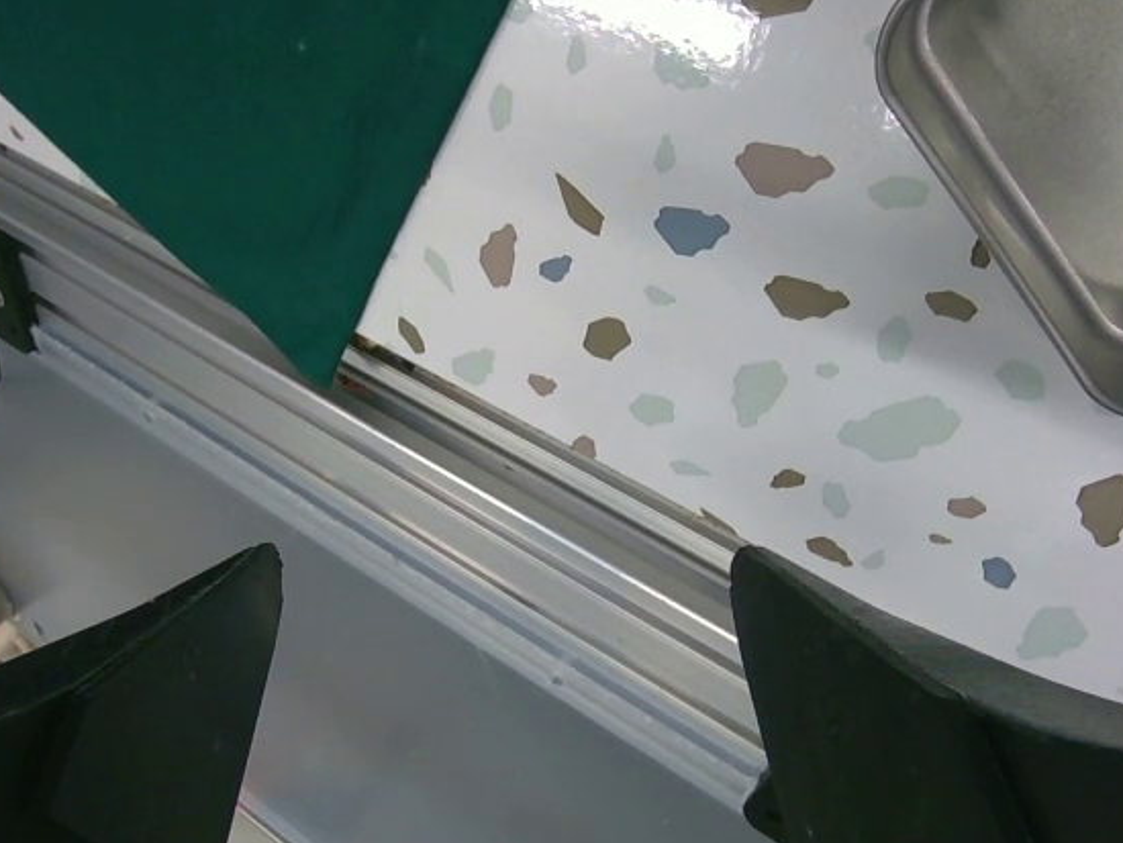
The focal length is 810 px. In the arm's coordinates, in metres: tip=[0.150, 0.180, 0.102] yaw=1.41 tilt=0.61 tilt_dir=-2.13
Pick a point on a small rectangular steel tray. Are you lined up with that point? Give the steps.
Small rectangular steel tray: at (1011, 66)
Where the gripper would land if lowered vertically: (704, 350)
Gap right in the picture ≈ 0.049 m
Gap up in the picture ≈ 0.075 m
Picture right, in the arm's axes = (cos(yaw), sin(yaw)) = (cos(1.41), sin(1.41)) = (0.160, 0.987)
Picture up, in the arm's axes = (-sin(yaw), cos(yaw)) = (-0.987, 0.160)
Move = gap right × picture right + gap up × picture up = 0.049 × (0.160, 0.987) + 0.075 × (-0.987, 0.160) = (-0.066, 0.060) m
Goal = tip + move = (0.150, 0.180) + (-0.066, 0.060) = (0.084, 0.240) m
Length of the move = √((-0.066)² + 0.060²) = 0.089 m
Lined up (within 0.02 m)? 0.089 ≥ 0.02, so no
